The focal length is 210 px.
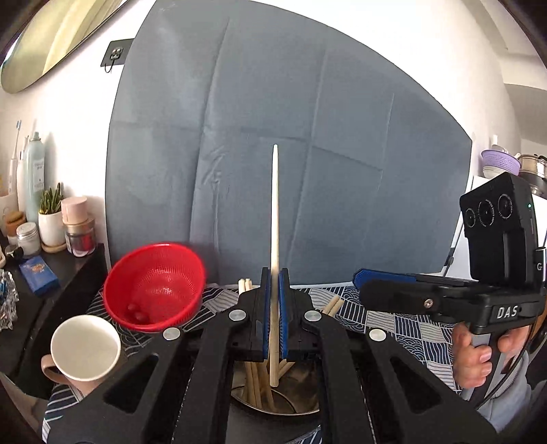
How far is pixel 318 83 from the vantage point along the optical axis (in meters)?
0.340

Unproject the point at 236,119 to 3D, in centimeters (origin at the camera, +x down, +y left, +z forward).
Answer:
(-17.6, 6.2, 32.6)

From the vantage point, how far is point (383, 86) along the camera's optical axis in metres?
0.374

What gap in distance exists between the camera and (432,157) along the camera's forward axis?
0.484m

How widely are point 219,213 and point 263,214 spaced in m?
0.081

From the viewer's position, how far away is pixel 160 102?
0.279 metres

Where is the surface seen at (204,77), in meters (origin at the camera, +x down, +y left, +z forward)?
(-0.247, 0.117, 0.284)

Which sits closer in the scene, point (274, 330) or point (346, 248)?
point (274, 330)

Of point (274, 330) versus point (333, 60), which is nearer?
point (274, 330)

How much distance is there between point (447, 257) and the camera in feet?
2.250

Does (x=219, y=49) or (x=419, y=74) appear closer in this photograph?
(x=219, y=49)

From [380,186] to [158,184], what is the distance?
47.3 centimetres

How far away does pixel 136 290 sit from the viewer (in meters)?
0.304

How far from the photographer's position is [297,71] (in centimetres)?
32.2

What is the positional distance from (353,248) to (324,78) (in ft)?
1.284

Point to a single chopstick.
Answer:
(274,219)

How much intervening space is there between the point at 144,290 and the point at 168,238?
4.23 inches

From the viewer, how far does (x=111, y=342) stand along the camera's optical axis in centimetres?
15.5
